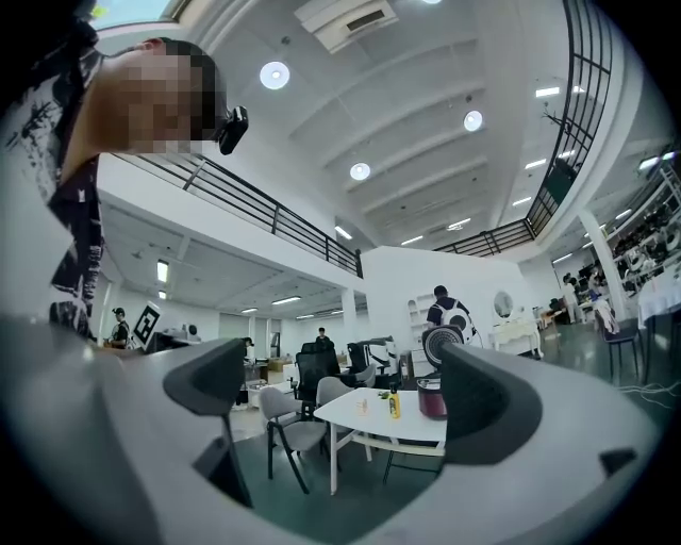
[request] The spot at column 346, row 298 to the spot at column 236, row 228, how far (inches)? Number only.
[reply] 114.9
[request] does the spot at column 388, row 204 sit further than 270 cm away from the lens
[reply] yep
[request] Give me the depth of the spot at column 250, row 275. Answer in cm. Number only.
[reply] 329.4
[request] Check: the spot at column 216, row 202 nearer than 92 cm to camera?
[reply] nope
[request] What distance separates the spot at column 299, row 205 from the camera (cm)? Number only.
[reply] 377.6
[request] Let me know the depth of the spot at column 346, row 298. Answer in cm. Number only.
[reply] 403.7
